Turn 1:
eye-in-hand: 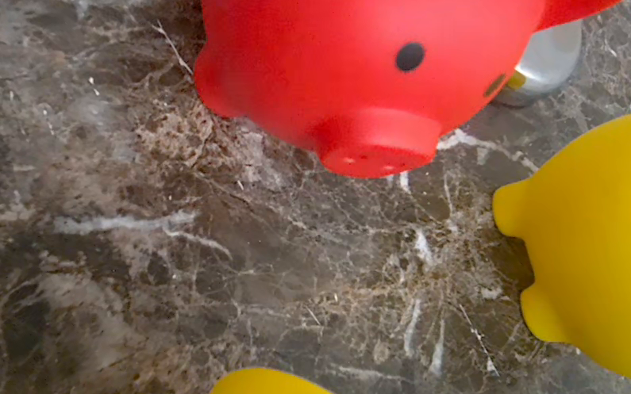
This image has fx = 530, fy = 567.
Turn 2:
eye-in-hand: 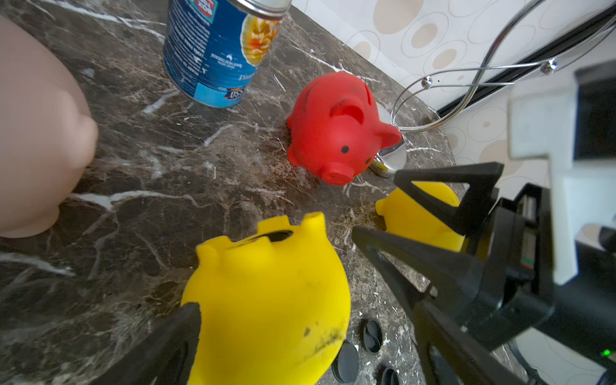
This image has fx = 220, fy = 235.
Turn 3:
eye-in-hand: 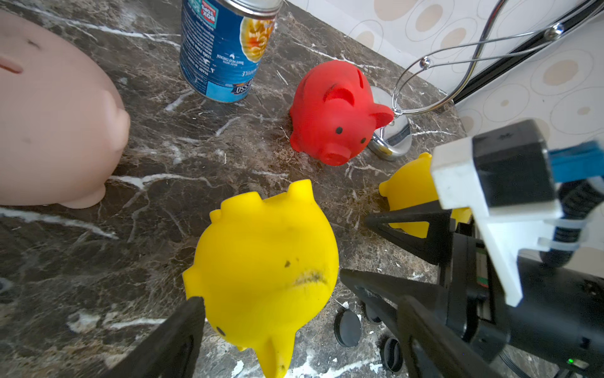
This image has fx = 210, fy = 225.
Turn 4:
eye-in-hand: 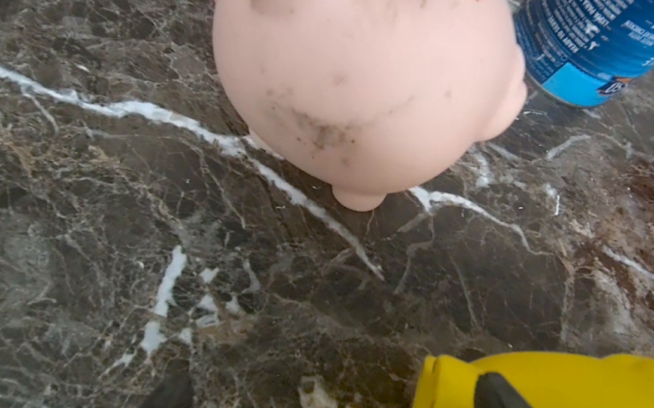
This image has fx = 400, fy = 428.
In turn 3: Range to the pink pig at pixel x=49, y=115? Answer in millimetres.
104 millimeters

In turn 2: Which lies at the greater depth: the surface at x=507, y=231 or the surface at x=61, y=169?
the surface at x=507, y=231

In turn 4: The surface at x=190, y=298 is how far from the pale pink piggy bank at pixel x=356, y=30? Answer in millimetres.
117 millimeters

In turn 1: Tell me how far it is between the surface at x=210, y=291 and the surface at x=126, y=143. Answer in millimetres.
55 millimeters

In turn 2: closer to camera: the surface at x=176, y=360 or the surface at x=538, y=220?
the surface at x=176, y=360

